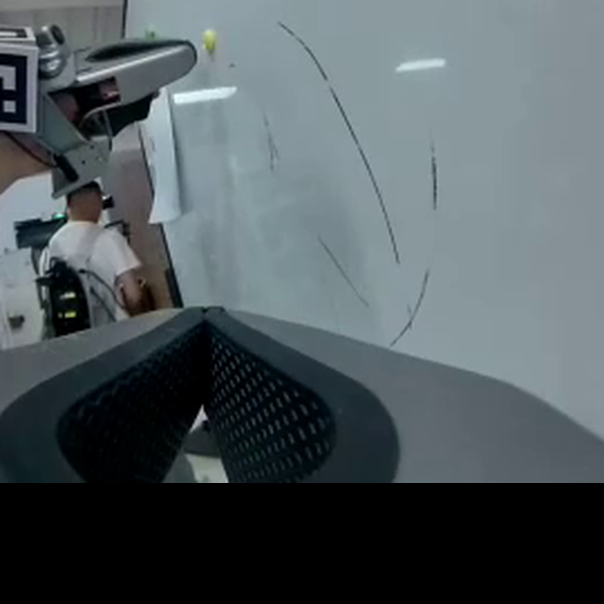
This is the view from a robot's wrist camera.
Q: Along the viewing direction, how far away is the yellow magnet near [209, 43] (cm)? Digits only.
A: 29.3
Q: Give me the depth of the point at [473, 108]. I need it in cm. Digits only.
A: 13.3
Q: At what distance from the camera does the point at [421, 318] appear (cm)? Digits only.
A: 19.8
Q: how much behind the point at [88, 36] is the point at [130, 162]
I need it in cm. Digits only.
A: 199.1
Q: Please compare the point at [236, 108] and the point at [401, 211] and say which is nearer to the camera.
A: point at [401, 211]
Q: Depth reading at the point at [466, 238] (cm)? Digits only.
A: 15.9
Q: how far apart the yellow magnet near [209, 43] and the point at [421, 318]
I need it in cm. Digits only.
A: 30.4
